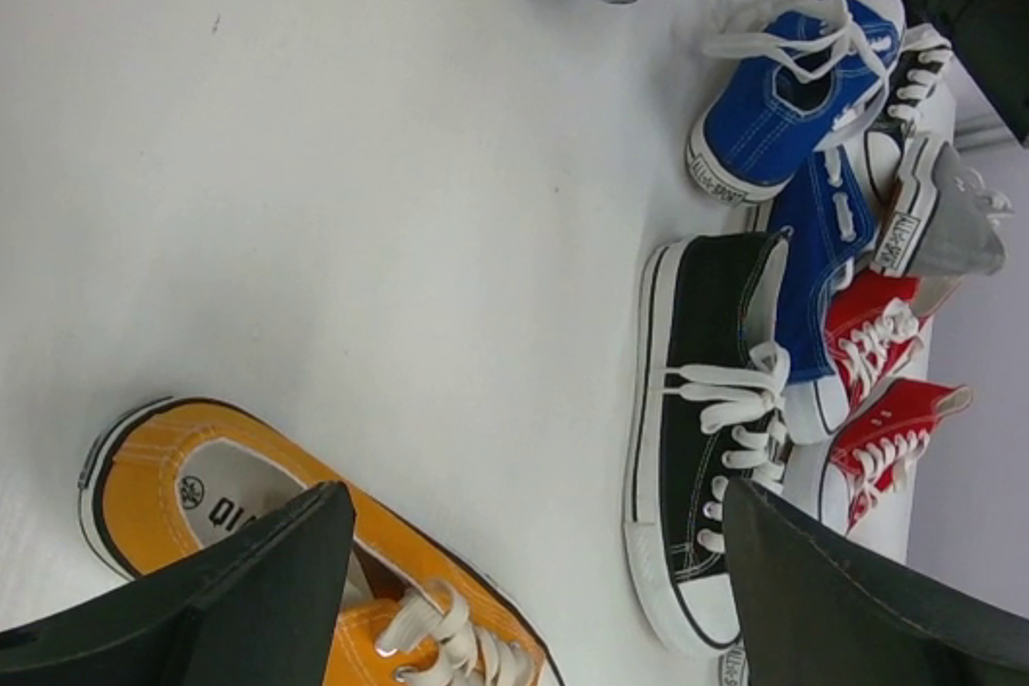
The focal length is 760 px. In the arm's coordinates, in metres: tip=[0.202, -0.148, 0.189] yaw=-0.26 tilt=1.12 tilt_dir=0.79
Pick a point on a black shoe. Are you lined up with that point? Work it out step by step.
Black shoe: pixel (711, 364)
Where the gripper would land if lowered vertically: (249, 471)
Gap right in the image ≈ 0.272 m
Gap up in the image ≈ 0.048 m
Image right, in the arm's axes = (cos(yaw), sin(yaw)) = (cos(-0.26), sin(-0.26)) = (0.966, -0.257)
Image up, in the arm's axes = (-sin(yaw), cos(yaw)) = (0.257, 0.966)
Move = gap right × image right + gap up × image up = 0.272 × (0.966, -0.257) + 0.048 × (0.257, 0.966) = (0.275, -0.024) m
Goal = tip + move = (0.202, -0.148) + (0.275, -0.024) = (0.477, -0.172) m
Distance to move = √(0.275² + (-0.024)²) = 0.276 m
Lined up (within 0.02 m)? 0.276 ≥ 0.02, so no
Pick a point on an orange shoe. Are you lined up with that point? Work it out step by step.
Orange shoe: pixel (445, 679)
Where the gripper would land if lowered vertically: (249, 471)
Gap right in the image ≈ 0.062 m
Gap up in the image ≈ -0.075 m
Image right, in the arm's axes = (cos(yaw), sin(yaw)) = (cos(-0.26), sin(-0.26)) = (0.966, -0.257)
Image up, in the arm's axes = (-sin(yaw), cos(yaw)) = (0.257, 0.966)
Move = gap right × image right + gap up × image up = 0.062 × (0.966, -0.257) + (-0.075) × (0.257, 0.966) = (0.041, -0.088) m
Goal = tip + move = (0.202, -0.148) + (0.041, -0.088) = (0.243, -0.236) m
Distance to move = √(0.041² + (-0.088)²) = 0.097 m
Lined up (within 0.02 m)? 0.097 ≥ 0.02, so no
